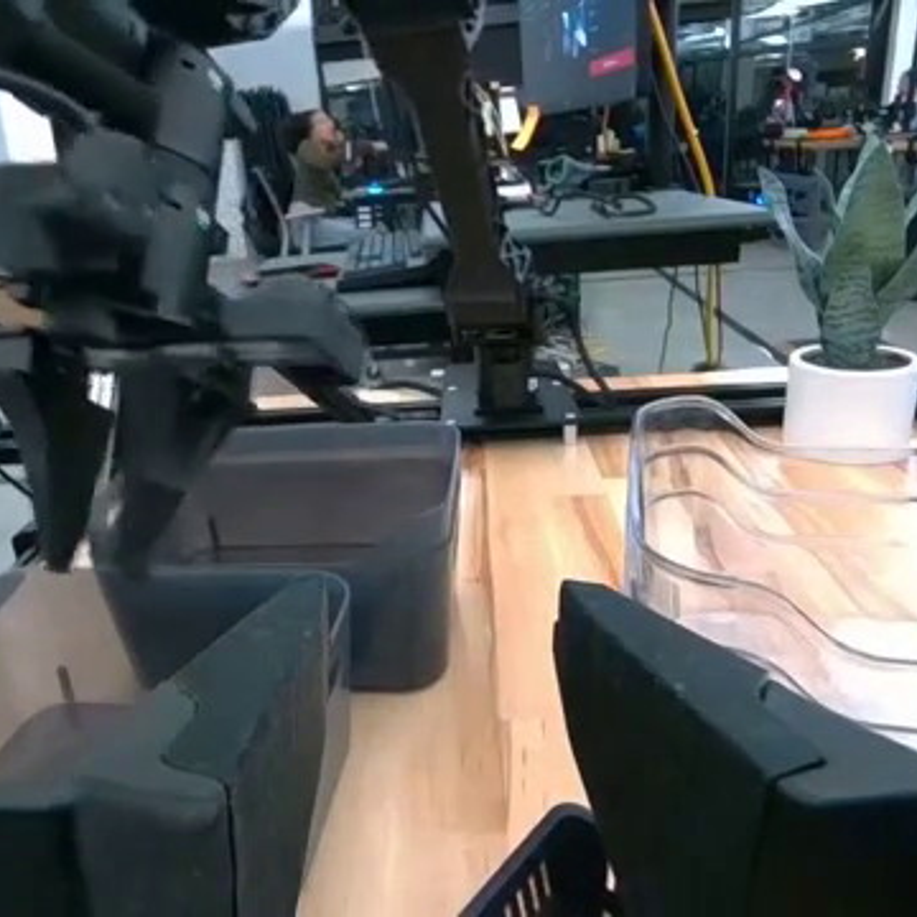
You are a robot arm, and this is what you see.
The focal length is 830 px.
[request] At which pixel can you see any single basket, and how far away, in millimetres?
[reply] (75, 689), 454 mm
